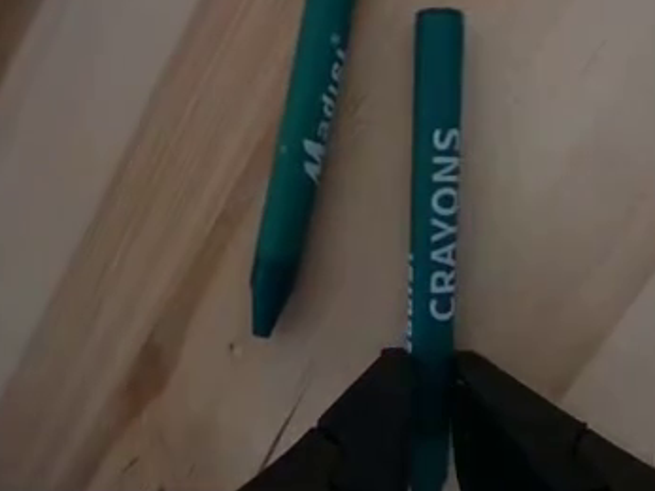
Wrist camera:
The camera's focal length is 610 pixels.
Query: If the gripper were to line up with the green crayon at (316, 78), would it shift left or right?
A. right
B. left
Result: B
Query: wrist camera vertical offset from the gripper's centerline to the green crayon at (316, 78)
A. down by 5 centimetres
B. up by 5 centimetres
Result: B
